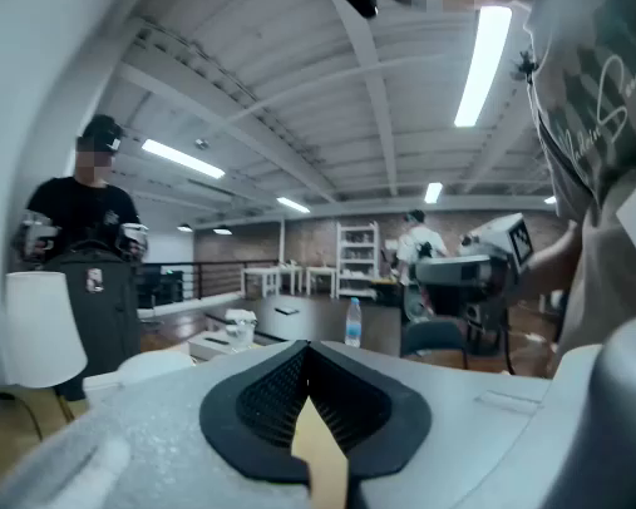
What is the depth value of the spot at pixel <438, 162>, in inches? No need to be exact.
120 inches

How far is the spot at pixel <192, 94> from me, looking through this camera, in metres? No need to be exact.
1.22 metres

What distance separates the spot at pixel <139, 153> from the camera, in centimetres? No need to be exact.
229 centimetres

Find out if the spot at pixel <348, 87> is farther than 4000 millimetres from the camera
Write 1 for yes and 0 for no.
0

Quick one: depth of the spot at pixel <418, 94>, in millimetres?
1613 millimetres

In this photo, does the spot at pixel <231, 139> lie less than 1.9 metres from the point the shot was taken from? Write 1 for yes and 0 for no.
0

